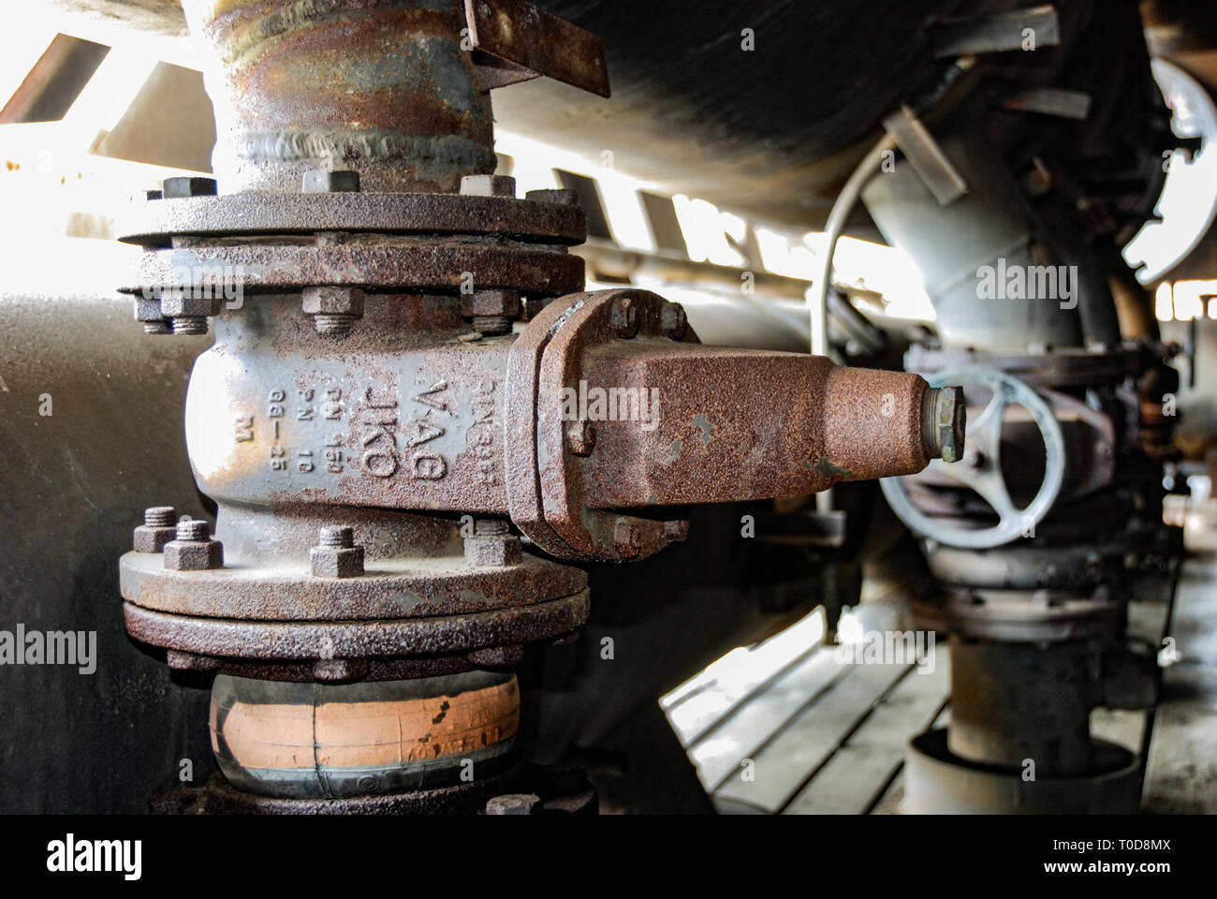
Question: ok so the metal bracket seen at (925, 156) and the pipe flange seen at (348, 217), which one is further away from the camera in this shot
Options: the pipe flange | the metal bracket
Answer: the metal bracket

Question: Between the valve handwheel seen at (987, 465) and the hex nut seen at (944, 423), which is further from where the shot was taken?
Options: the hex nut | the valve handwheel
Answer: the valve handwheel

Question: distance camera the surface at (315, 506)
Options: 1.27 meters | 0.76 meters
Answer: 1.27 meters

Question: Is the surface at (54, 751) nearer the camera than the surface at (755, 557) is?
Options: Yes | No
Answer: Yes

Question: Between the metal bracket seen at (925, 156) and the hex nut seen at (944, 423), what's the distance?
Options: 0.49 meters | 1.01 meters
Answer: 1.01 meters

